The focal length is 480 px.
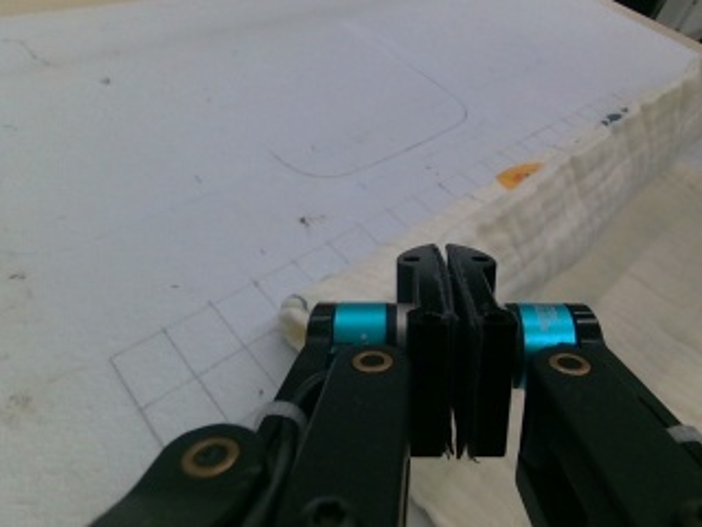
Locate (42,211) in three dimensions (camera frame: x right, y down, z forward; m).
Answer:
(-0.132, -0.022, 0.217)

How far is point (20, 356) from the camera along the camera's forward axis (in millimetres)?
174

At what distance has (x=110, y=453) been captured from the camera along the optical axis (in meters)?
0.156

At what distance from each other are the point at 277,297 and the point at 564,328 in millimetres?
139

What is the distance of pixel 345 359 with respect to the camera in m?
0.072

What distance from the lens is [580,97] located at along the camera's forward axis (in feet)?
1.181

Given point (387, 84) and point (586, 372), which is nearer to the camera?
point (586, 372)

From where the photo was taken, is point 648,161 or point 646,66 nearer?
point 648,161

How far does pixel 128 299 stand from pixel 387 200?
129 millimetres

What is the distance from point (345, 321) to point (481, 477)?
11.0 centimetres

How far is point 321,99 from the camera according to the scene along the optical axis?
305 millimetres

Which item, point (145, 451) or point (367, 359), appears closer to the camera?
point (367, 359)

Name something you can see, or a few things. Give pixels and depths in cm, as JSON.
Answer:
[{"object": "cloth", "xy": [632, 165], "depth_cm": 19.8}]

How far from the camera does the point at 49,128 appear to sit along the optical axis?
0.253m

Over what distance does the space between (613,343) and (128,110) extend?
276 millimetres

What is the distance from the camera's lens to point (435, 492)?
15.8 cm

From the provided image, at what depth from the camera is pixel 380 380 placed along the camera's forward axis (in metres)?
0.067

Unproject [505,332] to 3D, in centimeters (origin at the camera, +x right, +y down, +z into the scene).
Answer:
(2.6, 1.1, 7.6)
